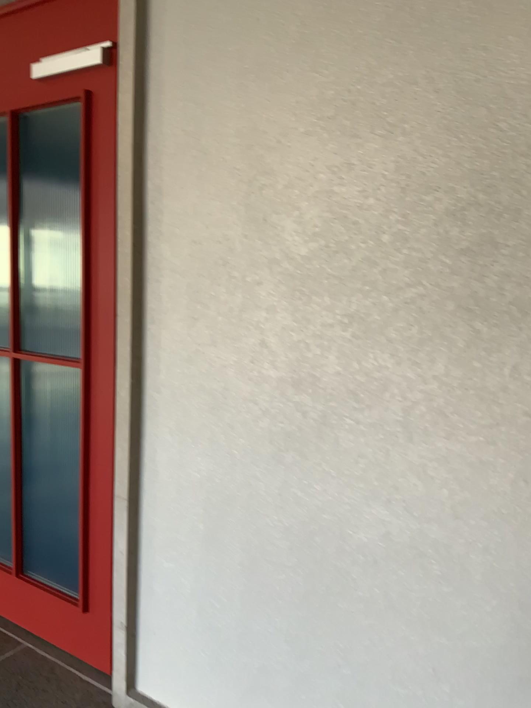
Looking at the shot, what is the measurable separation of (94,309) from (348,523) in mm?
1082

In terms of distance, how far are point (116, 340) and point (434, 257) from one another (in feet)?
3.53

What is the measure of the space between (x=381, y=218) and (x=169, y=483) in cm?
101

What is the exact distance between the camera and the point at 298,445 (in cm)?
155

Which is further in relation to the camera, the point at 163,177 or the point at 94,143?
the point at 94,143

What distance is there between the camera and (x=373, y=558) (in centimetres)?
145

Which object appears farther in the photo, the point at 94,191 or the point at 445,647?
the point at 94,191

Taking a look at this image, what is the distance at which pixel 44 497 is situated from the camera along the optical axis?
8.10 feet

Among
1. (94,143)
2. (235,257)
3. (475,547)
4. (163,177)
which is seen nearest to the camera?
(475,547)

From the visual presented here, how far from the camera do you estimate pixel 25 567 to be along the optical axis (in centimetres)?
256

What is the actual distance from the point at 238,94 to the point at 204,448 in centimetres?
98

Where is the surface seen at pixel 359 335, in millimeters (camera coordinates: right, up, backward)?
(224, 42, -1433)

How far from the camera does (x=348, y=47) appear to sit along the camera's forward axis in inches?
54.6

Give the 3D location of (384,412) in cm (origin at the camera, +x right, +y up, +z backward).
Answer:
(28, -14, -141)

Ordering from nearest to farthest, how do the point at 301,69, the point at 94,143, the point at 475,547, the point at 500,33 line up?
the point at 500,33 < the point at 475,547 < the point at 301,69 < the point at 94,143

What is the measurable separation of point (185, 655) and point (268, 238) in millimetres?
1284

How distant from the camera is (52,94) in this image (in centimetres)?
201

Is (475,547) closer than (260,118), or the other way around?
(475,547)

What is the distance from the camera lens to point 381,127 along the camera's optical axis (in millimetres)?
1359

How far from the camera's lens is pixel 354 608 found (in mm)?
1495

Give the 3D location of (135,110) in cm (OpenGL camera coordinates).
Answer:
(-38, 70, -173)

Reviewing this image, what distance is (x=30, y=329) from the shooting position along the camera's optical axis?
7.48 feet

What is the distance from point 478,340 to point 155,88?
115 cm
